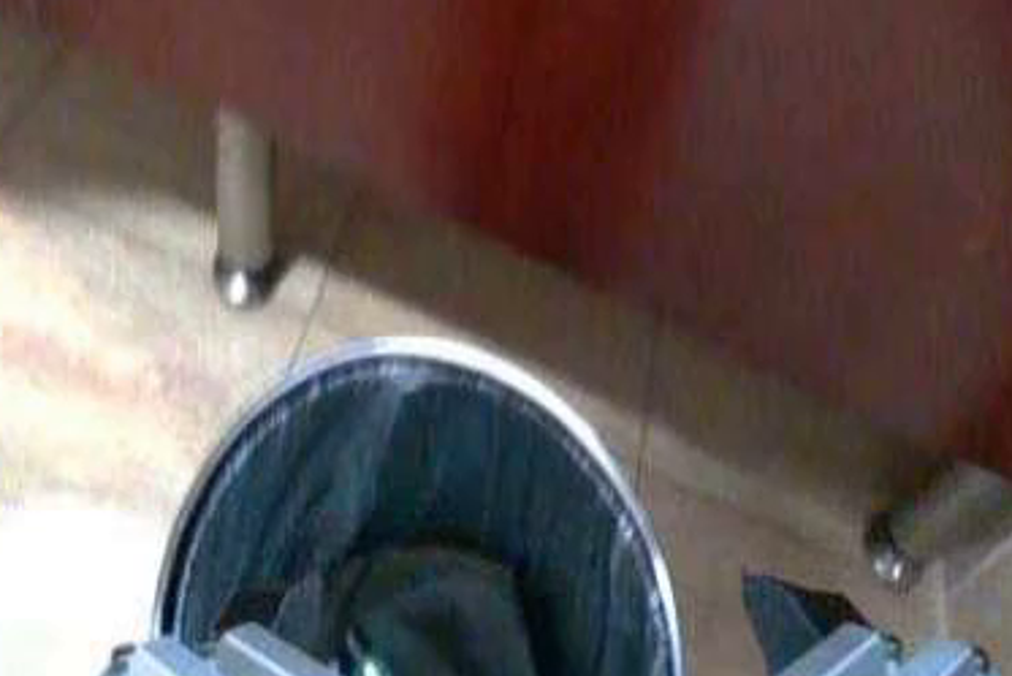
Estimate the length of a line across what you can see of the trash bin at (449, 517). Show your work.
True size ≈ 20.6 cm
Opposite edges: (182, 512), (646, 521)
Size in pixels = √((646 - 182)² + (521 - 512)²) = 464 px
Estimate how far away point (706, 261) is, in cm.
53.7
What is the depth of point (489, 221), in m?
0.57
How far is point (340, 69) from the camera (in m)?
0.53
